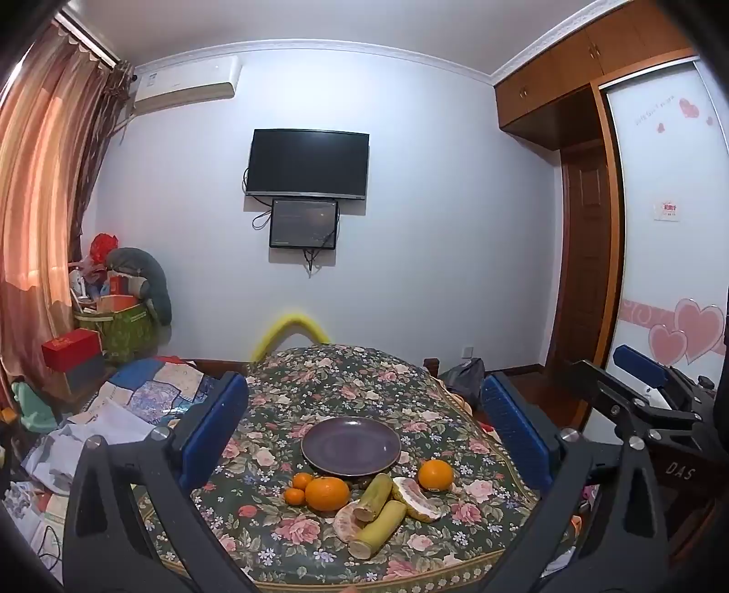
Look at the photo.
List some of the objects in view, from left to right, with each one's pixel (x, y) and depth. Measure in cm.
1. yellow foam tube: [265, 345], 168.3 cm
2. black flat-screen television: [283, 163], 149.4 cm
3. orange fruit: [293, 496], 33.2 cm
4. small black monitor: [300, 224], 156.9 cm
5. orange fruit: [301, 480], 36.6 cm
6. orange fruit: [325, 494], 32.7 cm
7. cut pomelo piece: [346, 527], 28.4 cm
8. dark round plate: [349, 447], 50.3 cm
9. green sugarcane piece: [375, 496], 31.9 cm
10. cut pomelo piece: [407, 491], 36.0 cm
11. orange fruit: [433, 475], 38.8 cm
12. black plastic bag: [465, 379], 164.2 cm

